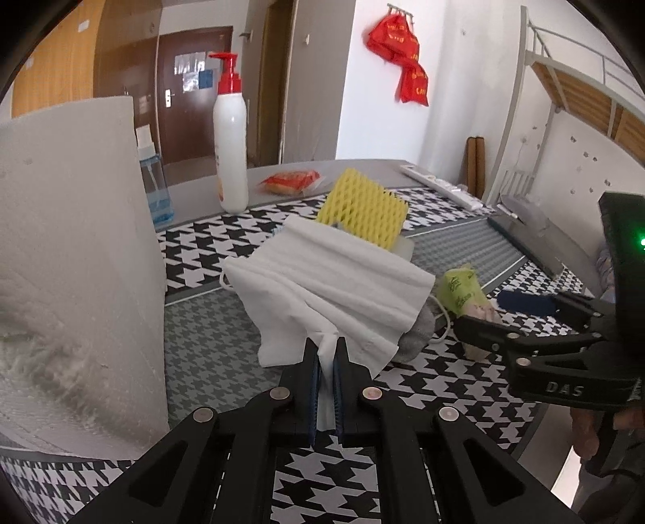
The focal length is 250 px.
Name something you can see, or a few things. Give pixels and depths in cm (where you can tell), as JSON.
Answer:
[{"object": "red packet", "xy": [290, 181], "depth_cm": 32.2}, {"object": "big white paper roll", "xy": [73, 242]}, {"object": "white pleated mask", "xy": [323, 282], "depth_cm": 14.9}, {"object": "grey sock", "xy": [419, 331], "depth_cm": 14.6}]

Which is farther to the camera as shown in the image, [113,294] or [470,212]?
[470,212]

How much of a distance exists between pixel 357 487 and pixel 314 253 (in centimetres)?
14.5

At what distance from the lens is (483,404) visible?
134 millimetres

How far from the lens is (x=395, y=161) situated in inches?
22.08

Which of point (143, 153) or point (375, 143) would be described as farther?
point (375, 143)

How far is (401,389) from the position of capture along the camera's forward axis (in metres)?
0.144

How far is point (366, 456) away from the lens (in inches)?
4.40

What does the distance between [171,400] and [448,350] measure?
0.199 metres

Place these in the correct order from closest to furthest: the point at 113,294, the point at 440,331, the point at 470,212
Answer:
the point at 113,294 < the point at 440,331 < the point at 470,212

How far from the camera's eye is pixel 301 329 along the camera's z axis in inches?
5.31

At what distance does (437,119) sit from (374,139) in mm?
615

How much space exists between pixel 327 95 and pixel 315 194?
4.091ft

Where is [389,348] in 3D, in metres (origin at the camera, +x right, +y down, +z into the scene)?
(0.036, 0.038, 0.132)

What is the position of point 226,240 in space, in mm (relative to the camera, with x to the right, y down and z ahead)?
(-103, -42, 244)

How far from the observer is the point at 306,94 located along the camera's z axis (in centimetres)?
131.5

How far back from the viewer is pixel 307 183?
32.6cm

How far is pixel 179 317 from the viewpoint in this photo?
6.60 inches
